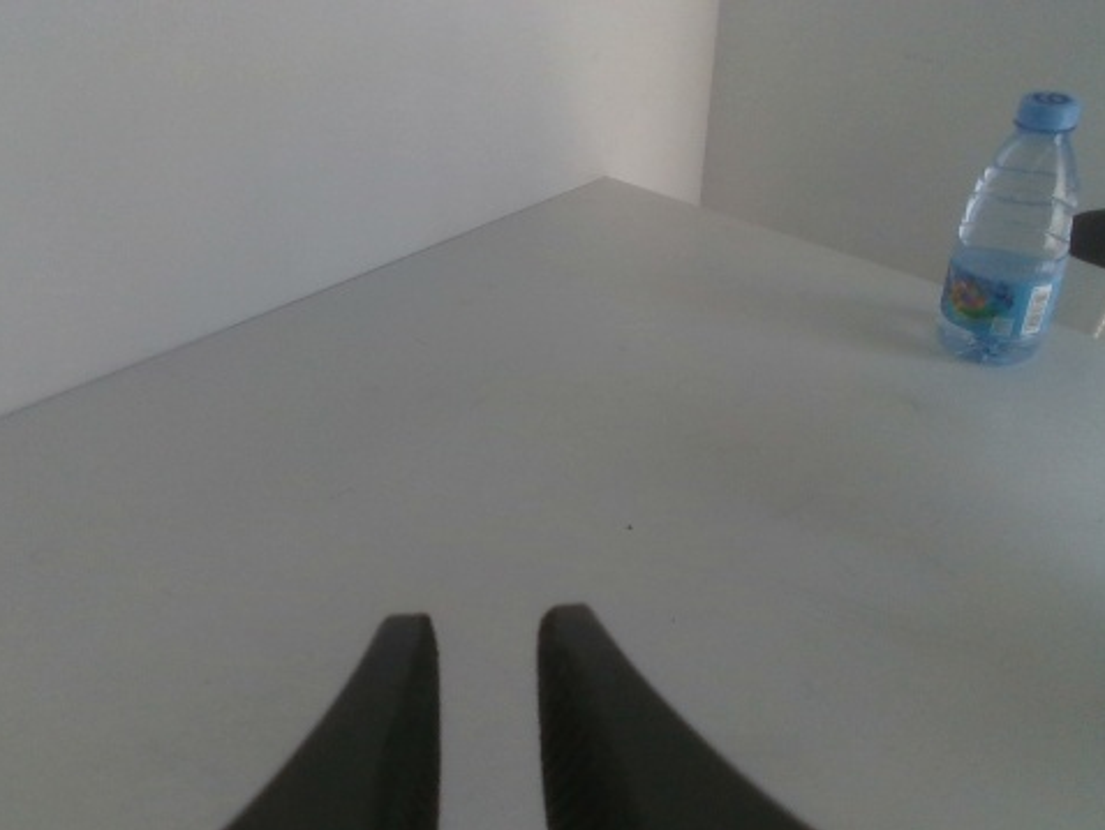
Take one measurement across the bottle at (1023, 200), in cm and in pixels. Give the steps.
Real span ≈ 16.3 cm
Opposite edges: (983, 361), (1050, 94)
Span in the image = sqrt((1050 - 983)^2 + (361 - 94)^2) = 275 px
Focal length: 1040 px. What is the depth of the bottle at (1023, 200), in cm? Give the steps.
Distance = focal length * real span / span in the image = 1040 * 16.3 / 275 = 61.6 cm
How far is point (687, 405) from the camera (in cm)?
64.6
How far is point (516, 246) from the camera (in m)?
0.858
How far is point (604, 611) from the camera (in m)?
0.501
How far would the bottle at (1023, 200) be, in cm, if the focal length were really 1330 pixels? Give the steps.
Distance = focal length * real span / span in the image = 1330 * 16.3 / 275 = 78.8 cm
